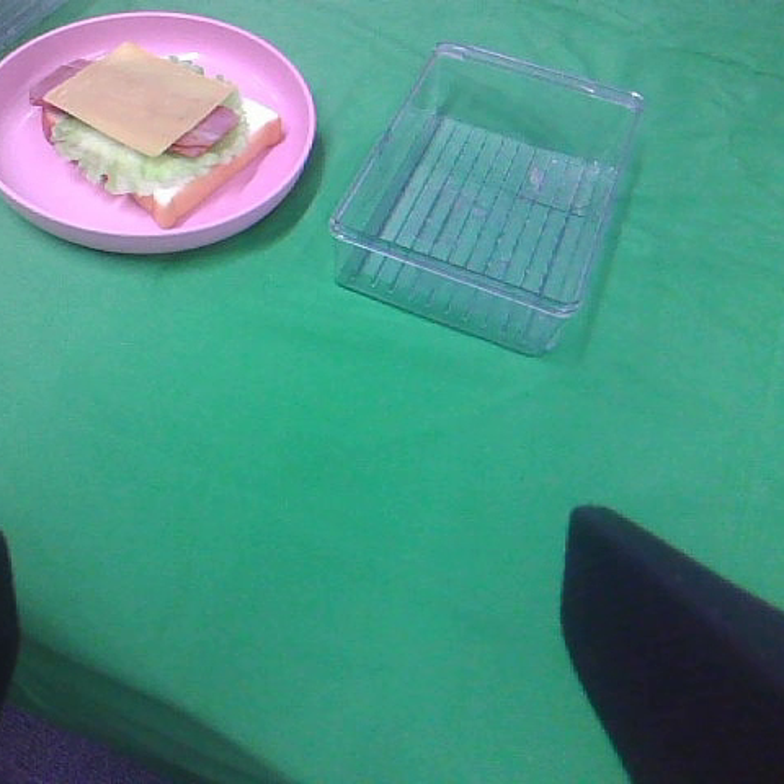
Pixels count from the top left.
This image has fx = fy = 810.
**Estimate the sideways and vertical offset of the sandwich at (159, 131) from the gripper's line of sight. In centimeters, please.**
Correction is 6.1cm to the left and 2.7cm up.

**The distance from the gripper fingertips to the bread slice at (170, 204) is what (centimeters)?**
36.9cm in a straight line.

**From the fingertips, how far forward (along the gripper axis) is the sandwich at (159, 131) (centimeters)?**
Something like 39.5cm.

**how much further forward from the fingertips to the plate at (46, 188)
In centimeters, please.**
Still 39.0cm.

